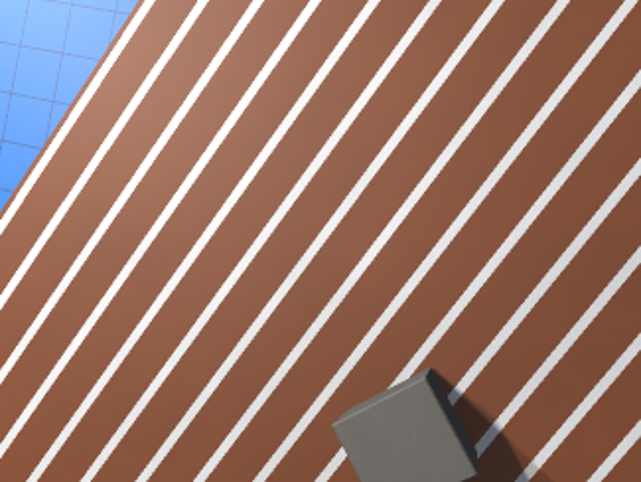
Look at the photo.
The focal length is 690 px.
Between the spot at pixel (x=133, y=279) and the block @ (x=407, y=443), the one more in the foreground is the block @ (x=407, y=443).
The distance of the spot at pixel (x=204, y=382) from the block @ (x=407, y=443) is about 7.7 centimeters.
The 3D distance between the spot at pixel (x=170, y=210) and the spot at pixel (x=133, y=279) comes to 2.7 centimeters.
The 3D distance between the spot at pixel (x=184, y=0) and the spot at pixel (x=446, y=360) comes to 14.5 centimeters.
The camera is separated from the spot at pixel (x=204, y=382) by 22.5 centimeters.
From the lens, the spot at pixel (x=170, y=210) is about 23.3 centimeters away.
